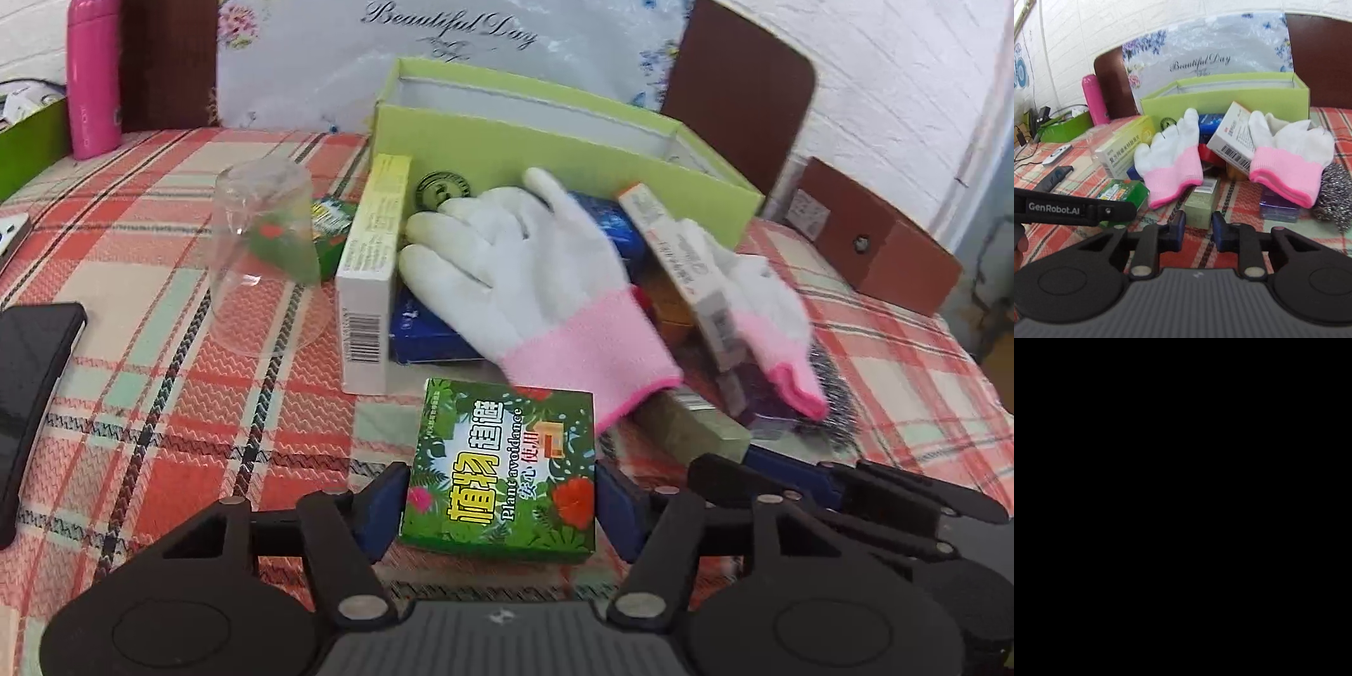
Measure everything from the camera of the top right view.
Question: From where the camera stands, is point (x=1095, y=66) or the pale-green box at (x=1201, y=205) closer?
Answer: The pale-green box at (x=1201, y=205)

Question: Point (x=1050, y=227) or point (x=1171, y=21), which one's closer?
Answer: Point (x=1050, y=227)

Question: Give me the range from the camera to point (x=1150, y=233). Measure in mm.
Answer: 87 millimetres

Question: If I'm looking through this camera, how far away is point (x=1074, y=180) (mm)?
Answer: 331 millimetres

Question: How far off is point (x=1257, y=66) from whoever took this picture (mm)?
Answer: 401 millimetres

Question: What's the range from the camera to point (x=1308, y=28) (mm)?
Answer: 288 millimetres

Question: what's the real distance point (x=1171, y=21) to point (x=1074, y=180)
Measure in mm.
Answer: 482 millimetres

